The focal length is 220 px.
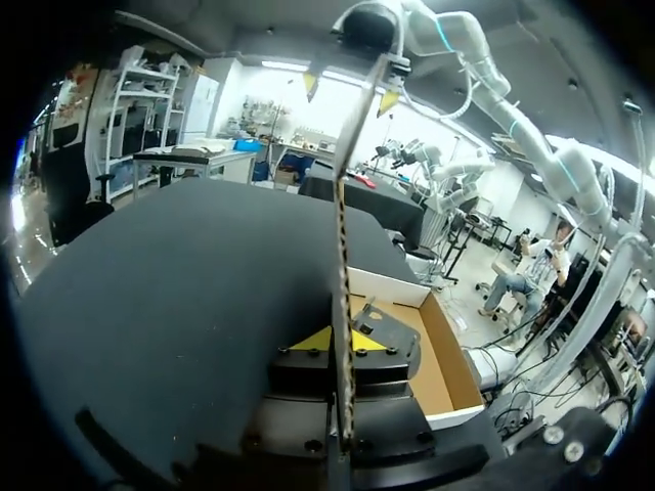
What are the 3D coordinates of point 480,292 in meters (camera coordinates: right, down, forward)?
(1.788, 0.488, 2.234)

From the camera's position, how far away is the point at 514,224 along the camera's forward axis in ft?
14.318

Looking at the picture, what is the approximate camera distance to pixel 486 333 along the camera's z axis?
4.940 feet

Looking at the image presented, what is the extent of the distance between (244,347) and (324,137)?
4.484 meters

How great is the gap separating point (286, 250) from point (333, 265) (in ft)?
0.284

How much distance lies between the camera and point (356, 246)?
46.7 centimetres

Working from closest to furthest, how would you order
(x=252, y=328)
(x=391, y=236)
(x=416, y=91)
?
(x=252, y=328)
(x=391, y=236)
(x=416, y=91)

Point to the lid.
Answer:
(343, 246)

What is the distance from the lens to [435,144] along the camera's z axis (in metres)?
1.175

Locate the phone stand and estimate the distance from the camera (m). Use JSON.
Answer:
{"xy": [386, 324], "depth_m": 0.233}

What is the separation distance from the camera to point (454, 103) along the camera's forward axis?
3.012 metres

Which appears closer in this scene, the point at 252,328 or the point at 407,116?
the point at 252,328

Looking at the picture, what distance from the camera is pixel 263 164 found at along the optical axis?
11.895 feet

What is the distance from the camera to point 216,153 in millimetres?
1113

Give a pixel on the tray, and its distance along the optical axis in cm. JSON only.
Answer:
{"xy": [450, 380], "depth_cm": 19.0}

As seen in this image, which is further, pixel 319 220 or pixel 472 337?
pixel 472 337

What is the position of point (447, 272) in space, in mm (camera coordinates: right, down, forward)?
(1226, 218, 2167)

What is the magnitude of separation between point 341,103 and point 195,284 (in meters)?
4.653

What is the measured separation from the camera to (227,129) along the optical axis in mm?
3476

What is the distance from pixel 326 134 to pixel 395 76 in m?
4.391
